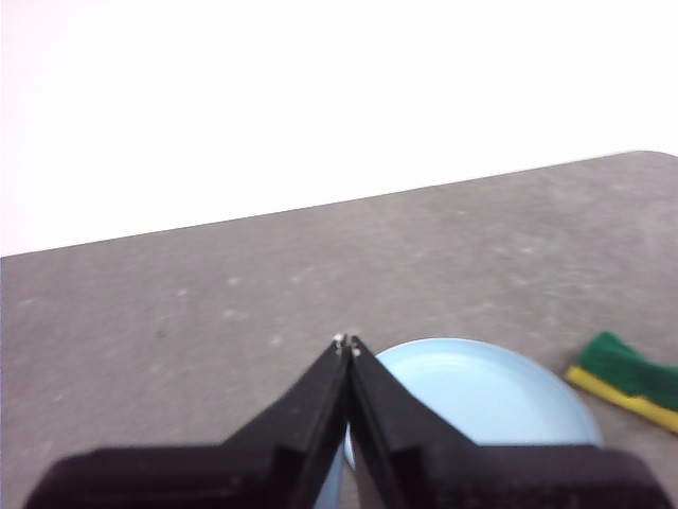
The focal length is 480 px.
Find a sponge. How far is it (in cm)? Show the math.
Position in the image: (626, 379)
Edge pixels: (619, 406), (644, 357)
Apparent size = sqrt((644 - 619)**2 + (406 - 357)**2) = 55 px
Physical size ~ 4.8 cm
Depth = focal length * physical size / apparent size = 480 * 4.8 / 55 = 41.9 cm
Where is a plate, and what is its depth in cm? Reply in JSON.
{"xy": [482, 390], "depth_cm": 44.3}
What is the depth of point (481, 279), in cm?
61.8
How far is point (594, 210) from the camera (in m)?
0.794
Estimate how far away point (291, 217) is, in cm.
78.8
